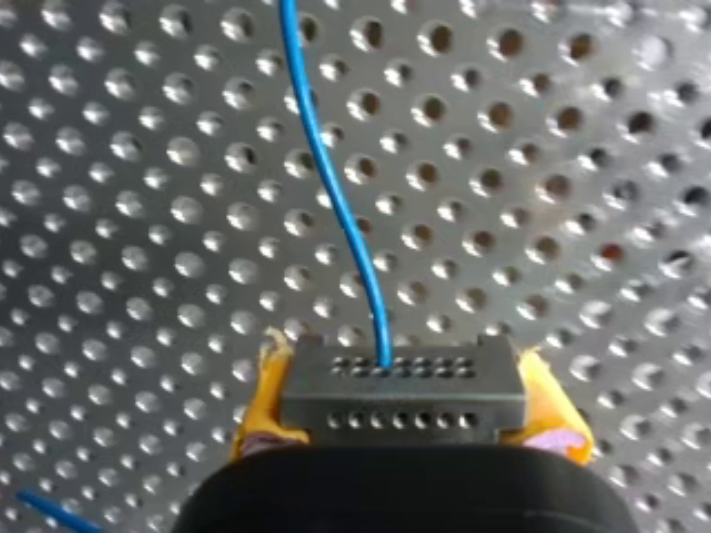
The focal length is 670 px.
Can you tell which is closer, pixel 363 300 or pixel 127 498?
pixel 363 300

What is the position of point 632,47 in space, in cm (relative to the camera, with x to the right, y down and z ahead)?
(7.6, -6.0, 18.3)

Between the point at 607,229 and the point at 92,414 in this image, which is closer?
the point at 607,229

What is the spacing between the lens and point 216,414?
0.260 meters

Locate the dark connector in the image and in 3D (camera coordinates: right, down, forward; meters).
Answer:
(403, 385), at (0.008, 0.020, 0.112)

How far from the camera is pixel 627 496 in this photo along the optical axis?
0.763ft

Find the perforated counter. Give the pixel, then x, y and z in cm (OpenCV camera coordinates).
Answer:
[638,223], at (8.6, -1.3, 19.9)

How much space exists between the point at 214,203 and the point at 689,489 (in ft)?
0.628

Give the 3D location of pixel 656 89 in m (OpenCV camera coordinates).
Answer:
(0.084, -0.050, 0.186)

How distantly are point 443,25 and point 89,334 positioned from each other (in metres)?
0.171

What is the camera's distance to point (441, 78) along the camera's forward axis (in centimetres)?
19.8

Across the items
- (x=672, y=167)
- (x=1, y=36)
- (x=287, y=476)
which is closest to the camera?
(x=287, y=476)

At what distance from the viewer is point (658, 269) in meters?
0.202

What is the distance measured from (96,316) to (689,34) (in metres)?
0.218

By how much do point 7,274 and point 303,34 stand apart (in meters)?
0.146

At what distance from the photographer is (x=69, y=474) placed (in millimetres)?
291

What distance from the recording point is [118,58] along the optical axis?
0.219 m

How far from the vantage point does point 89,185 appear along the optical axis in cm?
23.8

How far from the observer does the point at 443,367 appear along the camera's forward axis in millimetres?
118
